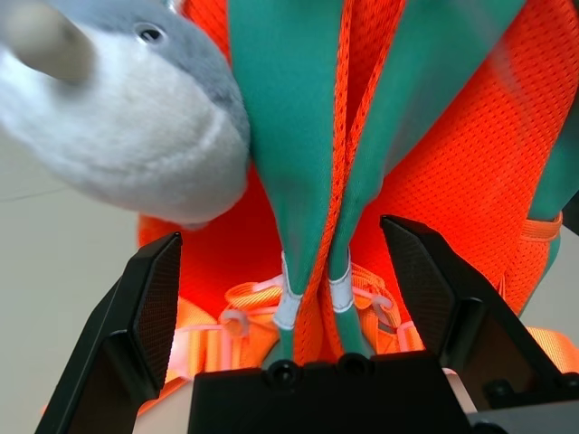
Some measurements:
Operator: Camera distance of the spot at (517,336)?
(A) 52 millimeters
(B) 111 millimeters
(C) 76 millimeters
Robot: (C) 76 millimeters
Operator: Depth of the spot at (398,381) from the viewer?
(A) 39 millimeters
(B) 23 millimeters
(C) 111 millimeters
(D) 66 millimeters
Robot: (D) 66 millimeters
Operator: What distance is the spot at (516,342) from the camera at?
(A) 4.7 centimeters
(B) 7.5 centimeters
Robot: (B) 7.5 centimeters
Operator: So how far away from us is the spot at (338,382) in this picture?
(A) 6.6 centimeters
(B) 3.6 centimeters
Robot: (A) 6.6 centimeters
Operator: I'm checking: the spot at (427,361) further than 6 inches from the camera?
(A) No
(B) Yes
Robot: (A) No
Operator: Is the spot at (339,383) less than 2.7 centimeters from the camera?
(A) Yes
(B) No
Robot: (B) No
